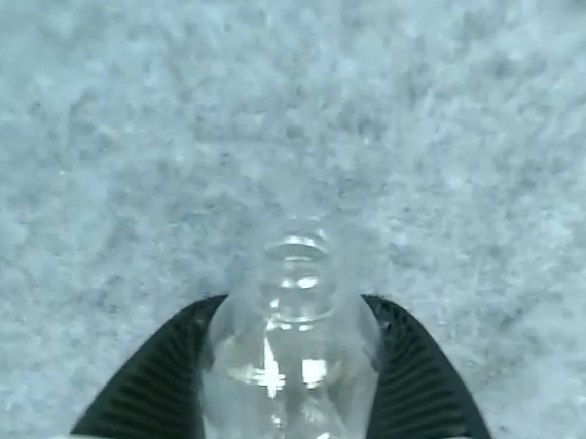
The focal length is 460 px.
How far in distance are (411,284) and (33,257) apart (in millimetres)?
95

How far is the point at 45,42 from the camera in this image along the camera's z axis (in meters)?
0.091

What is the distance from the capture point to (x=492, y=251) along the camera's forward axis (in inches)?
4.09

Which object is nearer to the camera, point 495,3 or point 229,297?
point 495,3

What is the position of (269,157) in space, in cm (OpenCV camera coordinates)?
(-0.5, -1.3, 9.8)

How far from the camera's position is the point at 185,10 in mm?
85

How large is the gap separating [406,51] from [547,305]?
7.1 cm

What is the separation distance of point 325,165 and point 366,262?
27mm

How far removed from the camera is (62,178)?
0.349 feet

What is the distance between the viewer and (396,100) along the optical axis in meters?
0.089

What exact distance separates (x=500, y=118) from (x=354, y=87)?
29mm

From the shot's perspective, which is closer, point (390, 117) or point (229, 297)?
point (390, 117)

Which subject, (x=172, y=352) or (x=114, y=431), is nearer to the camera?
(x=114, y=431)

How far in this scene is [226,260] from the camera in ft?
0.372

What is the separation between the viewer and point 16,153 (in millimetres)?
104

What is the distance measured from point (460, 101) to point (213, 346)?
75 mm

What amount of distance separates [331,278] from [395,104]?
1.64 inches

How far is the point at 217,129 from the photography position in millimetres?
96

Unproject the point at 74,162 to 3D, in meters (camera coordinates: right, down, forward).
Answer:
(-0.048, -0.012, 0.104)

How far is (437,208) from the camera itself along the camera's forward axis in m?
0.100

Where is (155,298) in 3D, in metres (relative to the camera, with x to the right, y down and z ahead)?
(-0.036, 0.021, 0.123)
